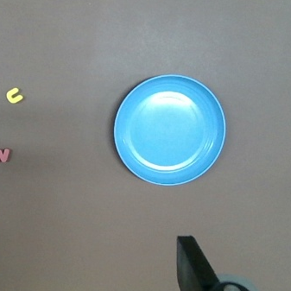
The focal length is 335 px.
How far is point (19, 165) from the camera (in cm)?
61.0
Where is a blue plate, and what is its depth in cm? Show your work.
Pixel: (169, 130)
Edge pixels: (113, 130), (225, 130)
Span in the image = 225 - 113 = 112 px
True span ≈ 19.8 cm
Depth = focal length * true span / span in the image = 335 * 19.8 / 112 = 59.2 cm
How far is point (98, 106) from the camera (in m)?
0.600
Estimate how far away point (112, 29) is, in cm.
58.3
